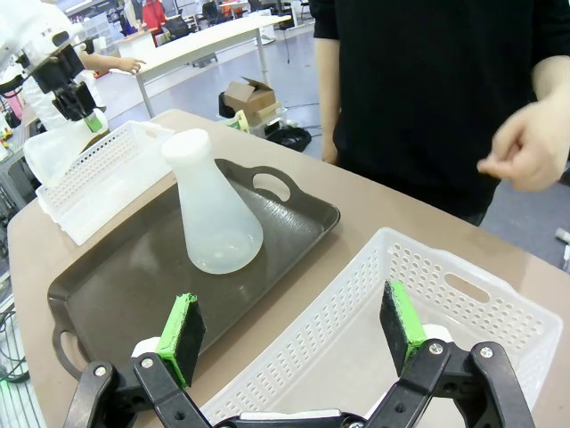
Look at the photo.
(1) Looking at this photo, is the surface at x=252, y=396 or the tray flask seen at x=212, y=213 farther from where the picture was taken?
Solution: My answer is the tray flask seen at x=212, y=213.
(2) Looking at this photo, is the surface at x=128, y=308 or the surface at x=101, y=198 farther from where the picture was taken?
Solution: My answer is the surface at x=101, y=198.
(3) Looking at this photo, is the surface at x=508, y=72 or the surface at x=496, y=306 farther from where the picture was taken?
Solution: My answer is the surface at x=508, y=72.
